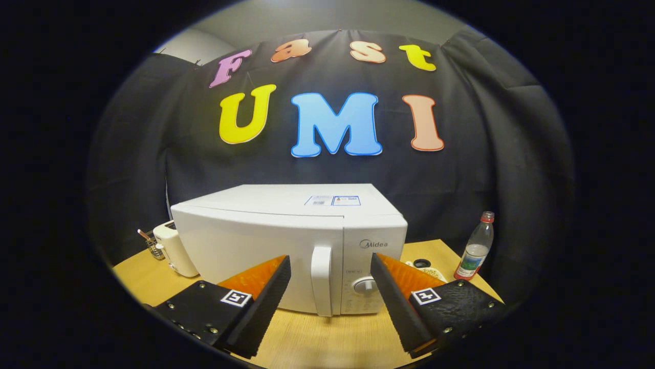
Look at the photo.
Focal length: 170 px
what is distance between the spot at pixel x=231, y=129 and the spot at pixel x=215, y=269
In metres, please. 0.682 m
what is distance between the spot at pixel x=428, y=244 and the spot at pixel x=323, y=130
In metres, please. 0.590 m
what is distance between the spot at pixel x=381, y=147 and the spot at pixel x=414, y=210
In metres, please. 0.297 m
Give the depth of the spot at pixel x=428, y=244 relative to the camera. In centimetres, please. 44.7 cm
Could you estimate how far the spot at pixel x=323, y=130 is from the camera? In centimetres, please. 59.4 cm
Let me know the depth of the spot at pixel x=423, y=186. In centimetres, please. 56.9 cm
